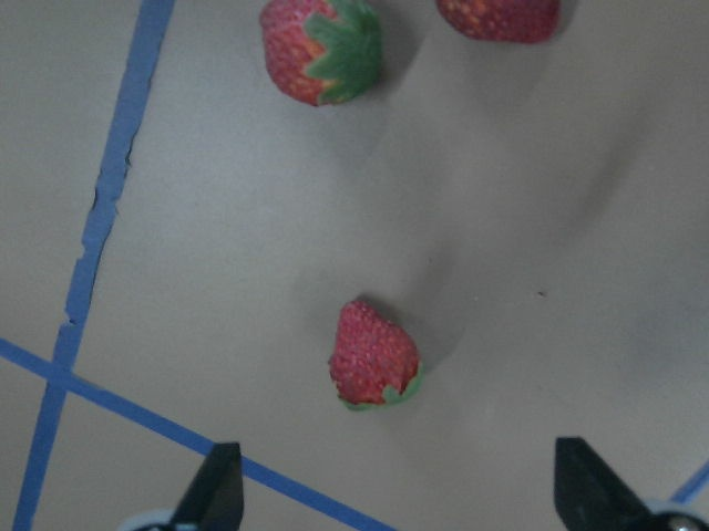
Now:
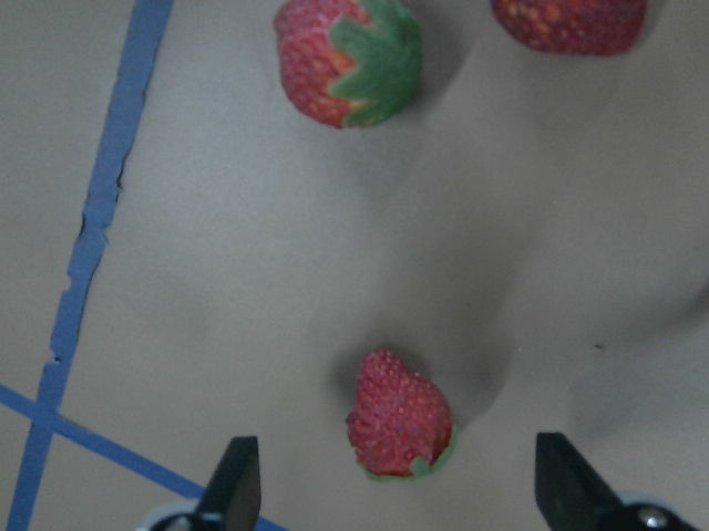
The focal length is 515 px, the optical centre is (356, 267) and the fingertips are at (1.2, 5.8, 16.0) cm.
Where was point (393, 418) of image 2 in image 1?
[368, 354]
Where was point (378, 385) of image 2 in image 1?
[354, 329]
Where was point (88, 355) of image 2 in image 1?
[99, 317]
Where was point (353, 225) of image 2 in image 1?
[331, 191]
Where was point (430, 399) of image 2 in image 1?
[399, 339]
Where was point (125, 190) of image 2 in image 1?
[133, 166]
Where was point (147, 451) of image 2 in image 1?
[153, 405]
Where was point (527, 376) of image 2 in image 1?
[482, 320]
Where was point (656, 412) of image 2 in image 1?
[595, 351]
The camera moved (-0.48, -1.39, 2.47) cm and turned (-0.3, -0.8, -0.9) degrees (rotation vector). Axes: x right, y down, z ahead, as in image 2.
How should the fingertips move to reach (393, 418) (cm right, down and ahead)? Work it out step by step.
Match in image 1: (368, 354)
Lens distortion: small
With the camera's turn undone = (368, 354) rotated by (0.3, 0.8, 0.9) degrees = (374, 351)
Shift in y = 351 − 418 = -67 px
Pixels from centre = 351 − 267 = 84 px
Depth = (focal length × move down − pixels from centre × move ahead) / shift = (515 × (-1.39) − 84 × 2.47) / (-67) = (-715.85 − 207.48) / (-67) = -923.33 / (-67) = 13.8 cm
Right of the camera = (x − centre x) × depth / focal length = (393 − 356) × 13.8 / 515 = 1.0 cm
Down from the camera = (y − centre y) × depth / focal length = (418 − 267) × 13.8 / 515 = 4.0 cm
Offset = (right, down, depth) − fingertips = (1.0, 4.0, 13.8) − (1.2, 5.8, 16.0) = (-0.2, -1.8, -2.2) cm
If I closed now, would that point be between the fingertips? no
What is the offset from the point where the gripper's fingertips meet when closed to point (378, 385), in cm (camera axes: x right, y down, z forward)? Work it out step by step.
Match in image 1: (354, 329)
Lens distortion: small
With the camera's turn undone = (354, 329) rotated by (0.3, 0.8, 0.9) degrees = (360, 326)
Shift in y = 326 − 385 = -59 px
Pixels from centre = 326 − 267 = 59 px
Depth = (focal length × move down − pixels from centre × move ahead) / shift = (515 × (-1.39) − 59 × 2.47) / (-59) = (-715.85 − 145.73) / (-59) = -861.58 / (-59) = 14.6 cm
Right of the camera = (x − centre x) × depth / focal length = (378 − 356) × 14.6 / 515 = 0.6 cm
Down from the camera = (y − centre y) × depth / focal length = (385 − 267) × 14.6 / 515 = 3.3 cm
Offset = (right, down, depth) − fingertips = (0.6, 3.3, 14.6) − (1.2, 5.8, 16.0) = (-0.6, -2.5, -1.4) cm
If I closed now, would that point be between the fingertips? no
